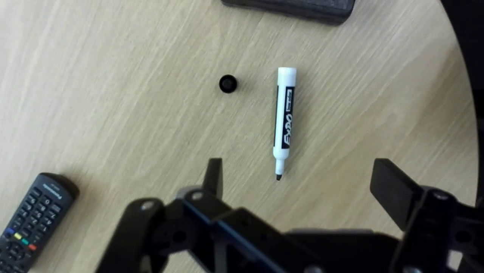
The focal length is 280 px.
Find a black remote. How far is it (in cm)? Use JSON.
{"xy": [36, 220], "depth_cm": 34.1}
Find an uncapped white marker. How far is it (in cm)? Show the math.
Pixel: (284, 114)
Edges: (278, 179), (287, 67)
Apparent size = √((287 - 278)² + (179 - 67)²) = 112 px
Real size ≈ 12.2 cm
Distance = focal length × real size / apparent size = 280 × 12.2 / 112 = 30.5 cm
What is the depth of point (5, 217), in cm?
37.7
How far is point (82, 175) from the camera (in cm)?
35.5
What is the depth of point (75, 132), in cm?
34.6
